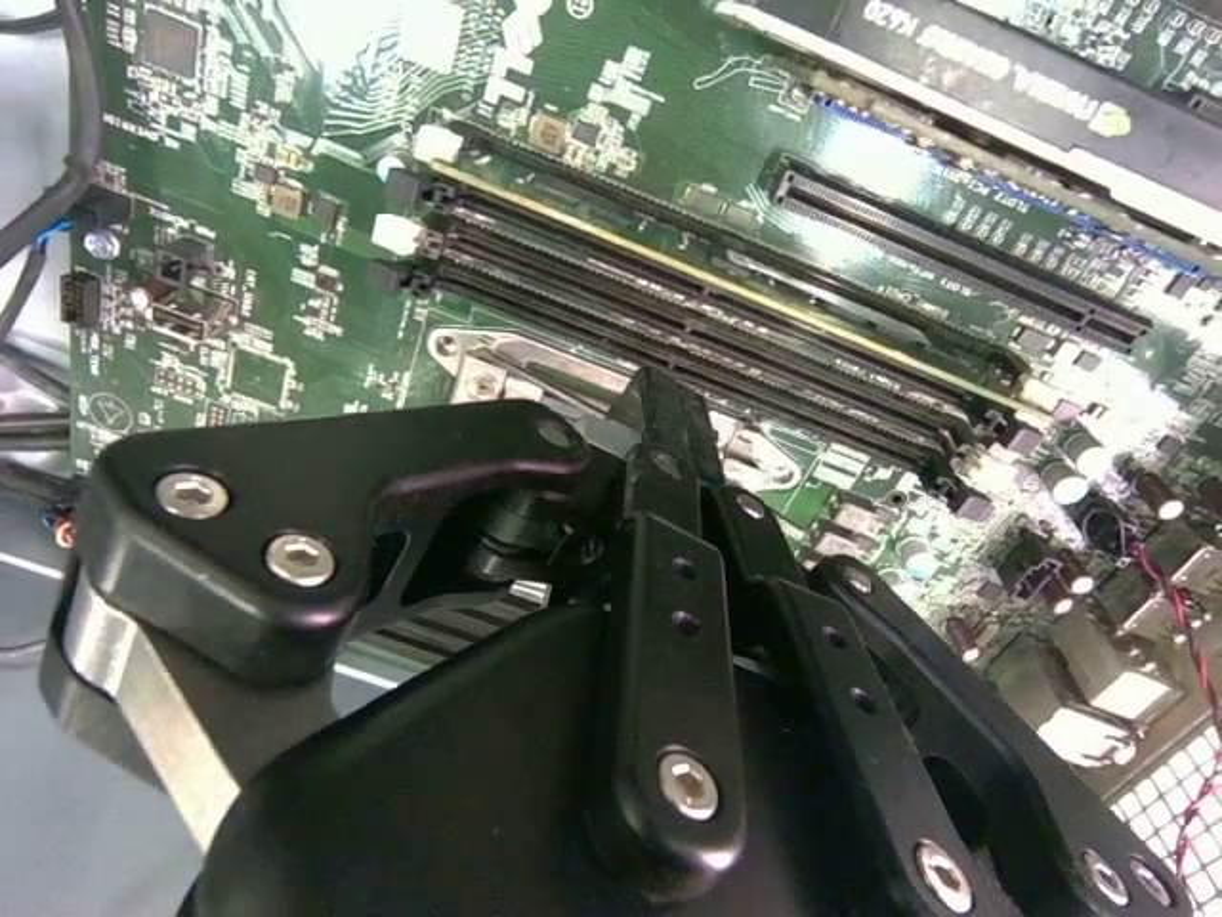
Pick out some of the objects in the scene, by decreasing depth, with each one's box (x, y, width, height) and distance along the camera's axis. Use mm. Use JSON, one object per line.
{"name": "red wire", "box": [53, 520, 23, 30], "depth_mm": 212}
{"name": "red wire", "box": [1132, 543, 90, 336], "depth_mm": 193}
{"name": "green motherboard", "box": [65, 0, 1157, 629], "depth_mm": 178}
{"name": "black cable", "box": [0, 0, 103, 266], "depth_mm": 163}

